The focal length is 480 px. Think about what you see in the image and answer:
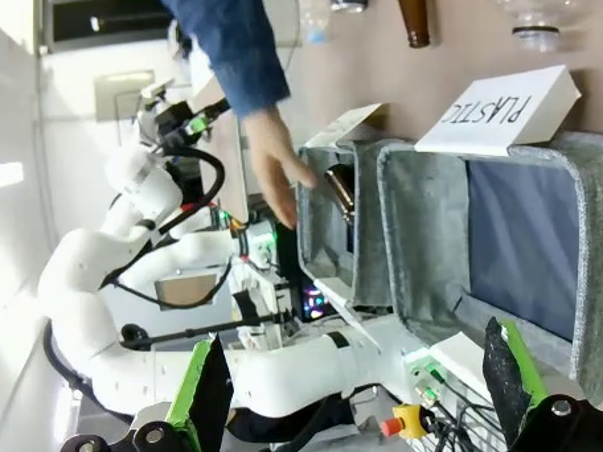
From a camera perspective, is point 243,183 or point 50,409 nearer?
point 243,183

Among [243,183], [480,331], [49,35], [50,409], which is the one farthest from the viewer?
[49,35]

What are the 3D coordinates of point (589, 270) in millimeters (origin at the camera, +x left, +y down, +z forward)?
(-182, 28, 269)

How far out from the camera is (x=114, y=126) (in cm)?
549.4

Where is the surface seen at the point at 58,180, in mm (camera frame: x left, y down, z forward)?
(2937, -548, 5335)

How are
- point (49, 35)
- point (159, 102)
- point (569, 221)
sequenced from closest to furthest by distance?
point (569, 221) → point (159, 102) → point (49, 35)

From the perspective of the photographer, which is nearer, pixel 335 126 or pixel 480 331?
pixel 480 331

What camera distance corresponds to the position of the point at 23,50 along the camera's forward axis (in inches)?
183.22

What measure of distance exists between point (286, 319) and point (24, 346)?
272.8cm

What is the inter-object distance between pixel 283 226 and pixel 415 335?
1361mm

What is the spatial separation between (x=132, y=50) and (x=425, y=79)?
5.757 m

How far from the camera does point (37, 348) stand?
382.5cm

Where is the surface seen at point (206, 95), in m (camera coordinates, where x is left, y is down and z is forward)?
(0.433, -0.588, 2.114)

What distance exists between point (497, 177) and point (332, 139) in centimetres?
27.8

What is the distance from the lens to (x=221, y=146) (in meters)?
2.006

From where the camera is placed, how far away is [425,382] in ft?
2.802

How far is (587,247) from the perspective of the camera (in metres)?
0.265

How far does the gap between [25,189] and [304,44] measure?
4.411 metres

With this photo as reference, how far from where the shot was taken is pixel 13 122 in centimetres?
416.2

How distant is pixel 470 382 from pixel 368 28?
0.518 meters

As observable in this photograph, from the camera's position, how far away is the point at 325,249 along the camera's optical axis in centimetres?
86.8

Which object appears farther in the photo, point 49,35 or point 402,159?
point 49,35

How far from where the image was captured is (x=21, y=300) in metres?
3.636
